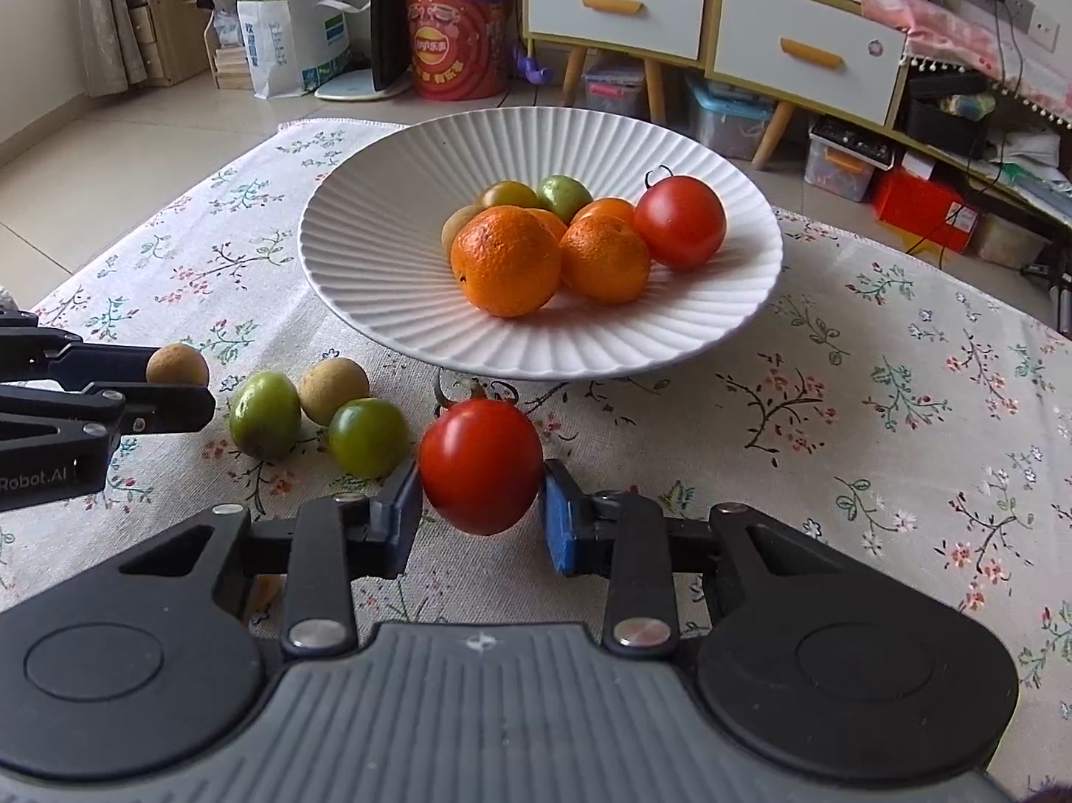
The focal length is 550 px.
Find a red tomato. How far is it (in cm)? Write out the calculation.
Location: (481, 466)
Edges: (438, 513), (525, 415)
Span in the image = sqrt((525 - 438)**2 + (513 - 415)**2) = 131 px
Physical span ~ 3.1 cm
Distance = focal length * physical span / span in the image = 550 * 3.1 / 131 = 13.0 cm
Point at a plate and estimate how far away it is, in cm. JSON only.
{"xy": [373, 256], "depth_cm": 22.1}
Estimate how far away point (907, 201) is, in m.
0.791
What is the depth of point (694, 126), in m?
1.041
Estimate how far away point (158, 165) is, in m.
1.144
